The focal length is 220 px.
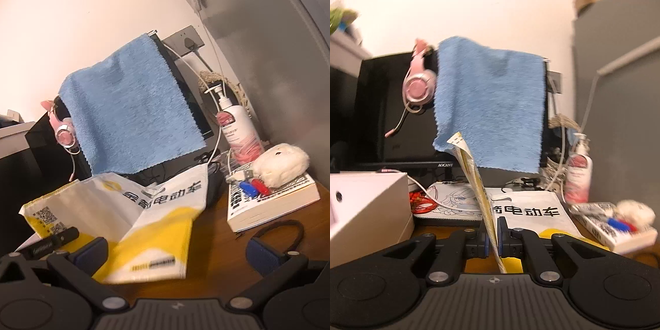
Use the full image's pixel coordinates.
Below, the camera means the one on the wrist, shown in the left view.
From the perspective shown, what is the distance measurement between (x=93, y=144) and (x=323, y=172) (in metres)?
0.550

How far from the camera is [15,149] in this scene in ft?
2.258

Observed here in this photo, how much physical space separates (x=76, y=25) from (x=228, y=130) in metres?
0.739

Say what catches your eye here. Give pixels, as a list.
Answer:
- shopping bag (156,206)

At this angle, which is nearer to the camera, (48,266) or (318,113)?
(48,266)

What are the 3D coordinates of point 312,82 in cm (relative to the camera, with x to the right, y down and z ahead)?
(14.0, -8.6, 16.4)

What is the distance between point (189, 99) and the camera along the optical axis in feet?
1.837

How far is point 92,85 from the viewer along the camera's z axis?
58.0 centimetres

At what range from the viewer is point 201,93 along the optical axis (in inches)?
24.21

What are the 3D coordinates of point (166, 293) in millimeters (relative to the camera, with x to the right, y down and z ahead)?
(1, 148, 219)

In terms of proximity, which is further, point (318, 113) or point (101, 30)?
point (101, 30)

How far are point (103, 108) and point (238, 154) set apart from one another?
0.391m

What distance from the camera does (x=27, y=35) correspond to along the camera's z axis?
736mm

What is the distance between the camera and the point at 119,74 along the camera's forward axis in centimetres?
57.1

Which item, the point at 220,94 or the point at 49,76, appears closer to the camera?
the point at 220,94

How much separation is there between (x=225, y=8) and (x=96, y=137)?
0.471 metres

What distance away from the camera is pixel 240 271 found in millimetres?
193

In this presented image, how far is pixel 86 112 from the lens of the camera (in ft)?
1.948
